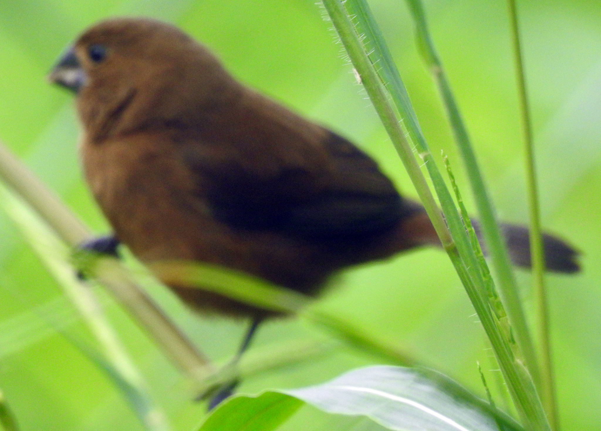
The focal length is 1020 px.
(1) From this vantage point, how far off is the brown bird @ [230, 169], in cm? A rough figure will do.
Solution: 21 centimeters
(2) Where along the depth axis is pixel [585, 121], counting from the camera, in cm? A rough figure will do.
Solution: 20 centimeters
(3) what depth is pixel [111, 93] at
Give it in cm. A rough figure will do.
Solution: 22 centimeters
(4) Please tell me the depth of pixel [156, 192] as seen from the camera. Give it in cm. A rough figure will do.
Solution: 21 centimeters
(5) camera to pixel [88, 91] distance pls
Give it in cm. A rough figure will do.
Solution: 23 centimeters
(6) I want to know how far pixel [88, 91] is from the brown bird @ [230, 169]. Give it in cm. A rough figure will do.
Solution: 4 centimeters
